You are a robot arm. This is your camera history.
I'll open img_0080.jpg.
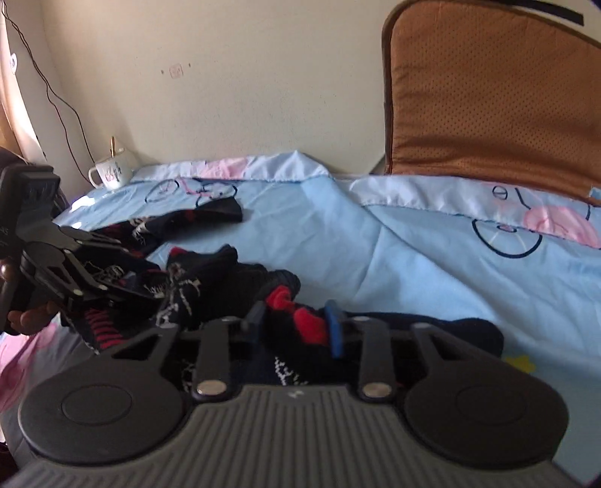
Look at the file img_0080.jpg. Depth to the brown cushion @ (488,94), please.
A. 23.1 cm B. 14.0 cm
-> A
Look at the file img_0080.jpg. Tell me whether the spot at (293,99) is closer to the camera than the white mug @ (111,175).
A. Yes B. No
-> A
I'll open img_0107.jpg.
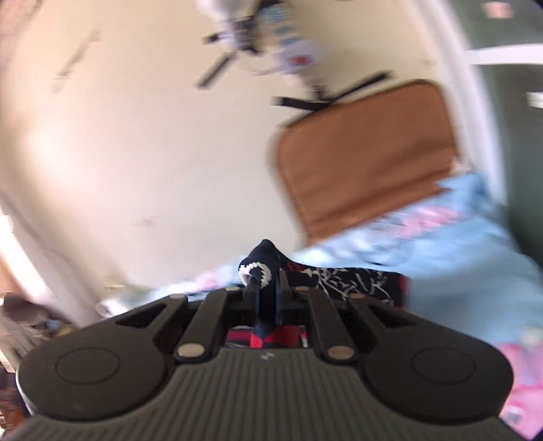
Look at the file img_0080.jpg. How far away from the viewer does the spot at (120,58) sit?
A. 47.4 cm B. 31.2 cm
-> A
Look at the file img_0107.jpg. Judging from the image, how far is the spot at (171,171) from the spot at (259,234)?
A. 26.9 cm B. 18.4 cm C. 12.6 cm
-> A
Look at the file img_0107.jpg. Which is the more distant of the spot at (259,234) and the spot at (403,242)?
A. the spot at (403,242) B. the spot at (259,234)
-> B
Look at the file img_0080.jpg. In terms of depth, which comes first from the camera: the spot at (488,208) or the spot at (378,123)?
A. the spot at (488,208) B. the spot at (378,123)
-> A
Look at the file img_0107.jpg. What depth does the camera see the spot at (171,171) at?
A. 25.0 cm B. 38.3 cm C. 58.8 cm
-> C
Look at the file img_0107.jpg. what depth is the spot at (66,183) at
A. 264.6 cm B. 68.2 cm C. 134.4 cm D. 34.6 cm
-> B
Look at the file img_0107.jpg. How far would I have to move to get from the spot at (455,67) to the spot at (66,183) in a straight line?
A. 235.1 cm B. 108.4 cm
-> B
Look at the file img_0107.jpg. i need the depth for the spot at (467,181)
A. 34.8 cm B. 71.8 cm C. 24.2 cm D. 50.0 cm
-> A
